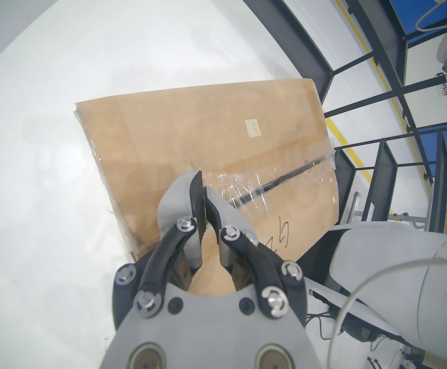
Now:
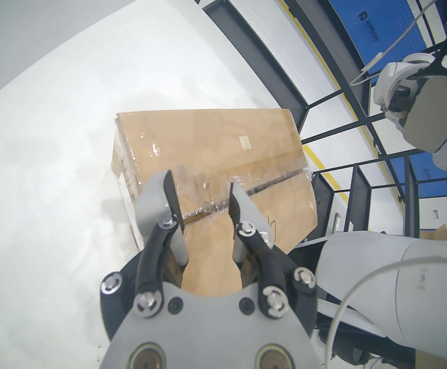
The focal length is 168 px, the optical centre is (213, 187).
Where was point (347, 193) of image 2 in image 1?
[371, 171]
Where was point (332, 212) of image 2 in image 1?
[351, 192]
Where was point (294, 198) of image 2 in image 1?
[313, 192]
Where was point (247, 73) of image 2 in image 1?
[260, 34]
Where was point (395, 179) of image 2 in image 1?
[423, 157]
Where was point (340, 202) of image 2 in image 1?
[362, 180]
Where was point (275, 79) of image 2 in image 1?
[295, 40]
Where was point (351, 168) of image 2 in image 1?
[377, 144]
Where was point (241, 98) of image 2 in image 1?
[253, 65]
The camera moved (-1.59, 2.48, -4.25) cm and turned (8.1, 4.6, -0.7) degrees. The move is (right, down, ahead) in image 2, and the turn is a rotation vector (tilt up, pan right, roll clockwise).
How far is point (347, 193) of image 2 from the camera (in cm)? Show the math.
Match in image 1: (371, 171)
Lens distortion: too large to triangulate
Depth ≈ 205.1 cm
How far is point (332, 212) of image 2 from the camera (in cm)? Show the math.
Match in image 1: (351, 192)
Lens distortion: too large to triangulate
Depth ≈ 178.2 cm
